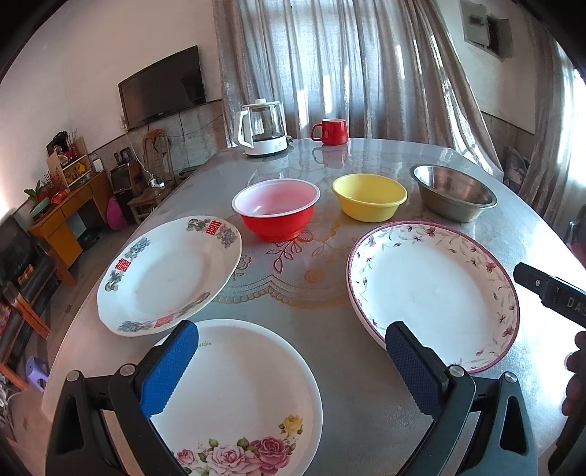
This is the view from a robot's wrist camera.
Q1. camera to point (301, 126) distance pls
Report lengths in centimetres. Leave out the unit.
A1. 162.1

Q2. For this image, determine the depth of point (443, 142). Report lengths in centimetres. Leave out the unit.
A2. 130.5

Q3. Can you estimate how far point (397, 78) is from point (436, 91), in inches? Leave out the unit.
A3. 12.5

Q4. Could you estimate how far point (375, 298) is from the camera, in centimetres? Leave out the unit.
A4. 20.6

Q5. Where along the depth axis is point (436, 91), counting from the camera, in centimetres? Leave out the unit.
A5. 110.8

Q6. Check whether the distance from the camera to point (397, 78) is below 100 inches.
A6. yes

